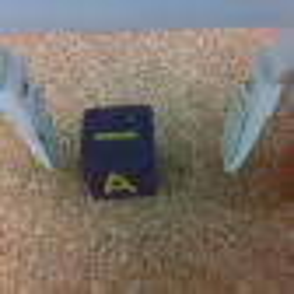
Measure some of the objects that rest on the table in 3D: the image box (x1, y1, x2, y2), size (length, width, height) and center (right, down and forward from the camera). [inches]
- dark purple cube: [80, 105, 158, 200]; [1.4, 1.4, 1.5]; [-0.5, 0.2, 7.4] in

